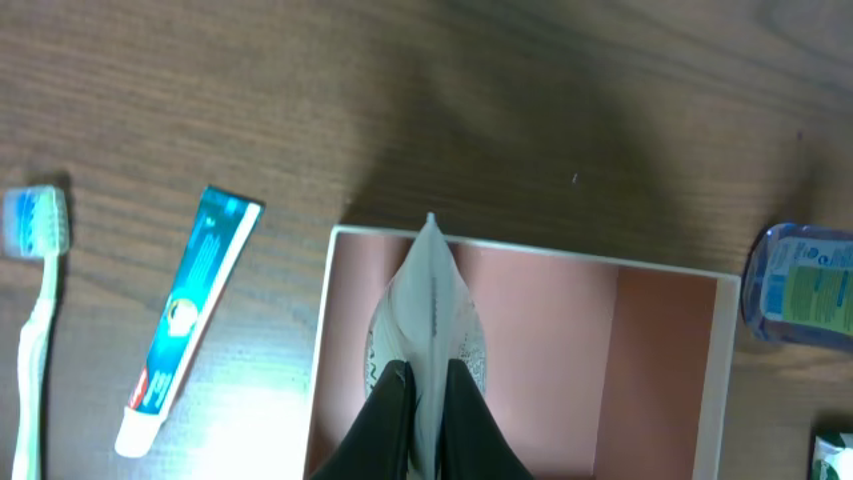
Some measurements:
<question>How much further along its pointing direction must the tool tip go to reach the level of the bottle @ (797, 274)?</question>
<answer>17.0cm or so.</answer>
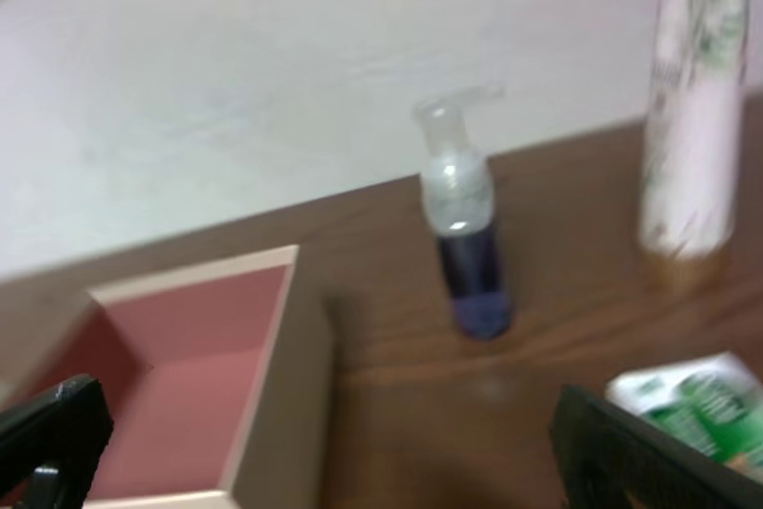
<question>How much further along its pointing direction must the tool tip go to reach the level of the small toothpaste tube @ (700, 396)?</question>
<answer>10.0cm or so.</answer>
